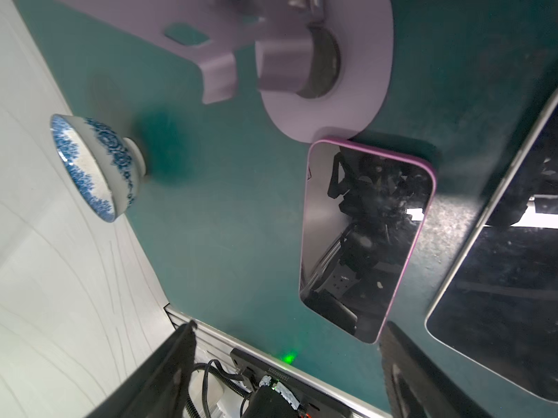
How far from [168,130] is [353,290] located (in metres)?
0.226

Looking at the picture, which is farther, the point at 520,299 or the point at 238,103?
the point at 238,103

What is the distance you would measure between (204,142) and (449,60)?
186 mm

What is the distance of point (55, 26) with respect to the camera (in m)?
0.296

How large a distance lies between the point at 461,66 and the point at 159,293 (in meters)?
0.577

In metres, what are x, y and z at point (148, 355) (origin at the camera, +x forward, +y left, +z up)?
(0.501, 0.268, -0.281)

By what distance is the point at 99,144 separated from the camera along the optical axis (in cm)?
24.3

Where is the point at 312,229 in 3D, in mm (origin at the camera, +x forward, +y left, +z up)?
(180, -27, -14)

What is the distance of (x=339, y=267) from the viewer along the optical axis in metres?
0.179

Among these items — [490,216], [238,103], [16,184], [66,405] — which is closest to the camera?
[490,216]

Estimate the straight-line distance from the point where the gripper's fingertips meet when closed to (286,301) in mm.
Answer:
155

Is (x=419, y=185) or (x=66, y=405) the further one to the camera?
(x=66, y=405)

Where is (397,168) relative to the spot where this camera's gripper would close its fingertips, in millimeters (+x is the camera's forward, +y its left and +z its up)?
(25, -60, 67)

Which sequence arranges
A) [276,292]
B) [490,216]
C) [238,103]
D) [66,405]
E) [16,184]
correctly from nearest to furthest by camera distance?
[490,216], [238,103], [276,292], [16,184], [66,405]

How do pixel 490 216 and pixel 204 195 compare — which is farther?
pixel 204 195

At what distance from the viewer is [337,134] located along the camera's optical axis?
0.454 feet

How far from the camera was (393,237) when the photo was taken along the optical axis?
14.0cm

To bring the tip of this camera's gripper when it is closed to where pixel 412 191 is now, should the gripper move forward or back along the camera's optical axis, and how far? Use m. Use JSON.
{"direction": "forward", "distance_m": 0.026}

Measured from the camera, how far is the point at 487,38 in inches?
3.43

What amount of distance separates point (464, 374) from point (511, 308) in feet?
0.230

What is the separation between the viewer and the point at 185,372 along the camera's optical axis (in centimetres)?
8.8

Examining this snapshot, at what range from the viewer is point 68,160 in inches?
12.00

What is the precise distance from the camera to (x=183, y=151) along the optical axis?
0.242 metres

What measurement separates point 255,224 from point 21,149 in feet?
1.361

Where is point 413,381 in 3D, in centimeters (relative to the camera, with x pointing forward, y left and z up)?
(7.0, -4.0, -4.8)

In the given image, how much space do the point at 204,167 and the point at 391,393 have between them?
212mm

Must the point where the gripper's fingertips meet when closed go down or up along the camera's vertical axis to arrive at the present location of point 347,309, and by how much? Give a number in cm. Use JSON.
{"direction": "down", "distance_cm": 2.9}
